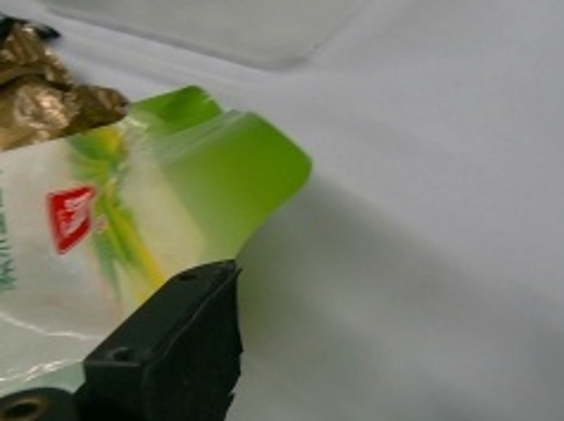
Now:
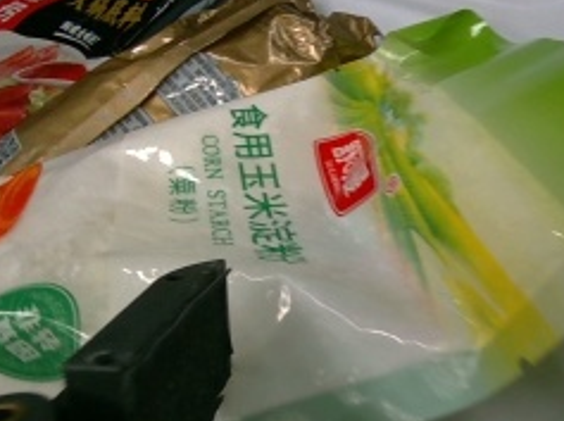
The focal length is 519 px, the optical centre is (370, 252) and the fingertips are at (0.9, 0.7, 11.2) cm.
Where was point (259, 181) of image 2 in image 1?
out of view
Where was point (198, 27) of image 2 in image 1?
out of view
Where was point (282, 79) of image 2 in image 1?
[27, 141]
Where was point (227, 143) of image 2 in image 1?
out of view
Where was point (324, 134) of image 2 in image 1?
[61, 187]
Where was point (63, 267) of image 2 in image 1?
out of view
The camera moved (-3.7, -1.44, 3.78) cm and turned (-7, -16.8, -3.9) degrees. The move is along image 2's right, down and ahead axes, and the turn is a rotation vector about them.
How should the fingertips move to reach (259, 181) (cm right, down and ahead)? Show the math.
In image 1: out of view, so can't triangulate
Depth by eye ≈ 14.2 cm
Right of the camera = (x - centre x) · depth / focal length = (259 - 370) · 14.2 / 519 = -3.0 cm
Down from the camera = (y - centre y) · depth / focal length = (181 - 252) · 14.2 / 519 = -1.9 cm
Offset = (right, down, depth) - fingertips = (-3.0, -1.9, 14.2) - (0.9, 0.7, 11.2) = (-3.9, -2.6, 3.0) cm
Between the fingers? no
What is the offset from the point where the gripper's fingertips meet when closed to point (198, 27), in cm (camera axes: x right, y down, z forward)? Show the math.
In image 1: out of view, so can't triangulate
Depth by eye ≈ 21.2 cm
Right of the camera = (x - centre x) · depth / focal length = (198 - 370) · 21.2 / 519 = -7.0 cm
Down from the camera = (y - centre y) · depth / focal length = (27 - 252) · 21.2 / 519 = -9.2 cm
Offset = (right, down, depth) - fingertips = (-7.0, -9.2, 21.2) - (0.9, 0.7, 11.2) = (-7.9, -9.9, 10.0) cm
Between the fingers? no
